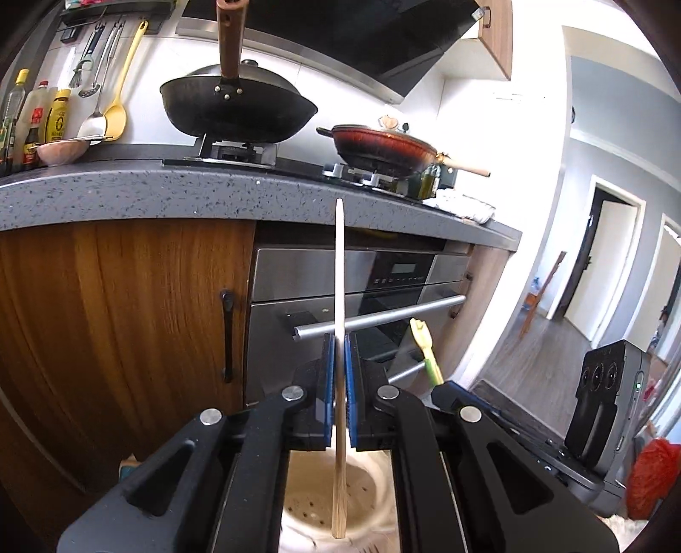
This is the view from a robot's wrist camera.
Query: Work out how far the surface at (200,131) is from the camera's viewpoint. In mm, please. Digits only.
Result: 384
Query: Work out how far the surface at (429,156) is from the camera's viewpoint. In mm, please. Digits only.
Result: 644
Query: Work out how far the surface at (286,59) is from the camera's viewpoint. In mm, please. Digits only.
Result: 627
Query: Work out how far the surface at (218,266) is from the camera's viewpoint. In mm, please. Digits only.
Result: 278
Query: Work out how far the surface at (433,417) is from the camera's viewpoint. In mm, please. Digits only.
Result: 71
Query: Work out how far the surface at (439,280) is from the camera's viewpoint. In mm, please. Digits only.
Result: 600
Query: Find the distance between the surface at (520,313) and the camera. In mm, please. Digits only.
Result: 2550
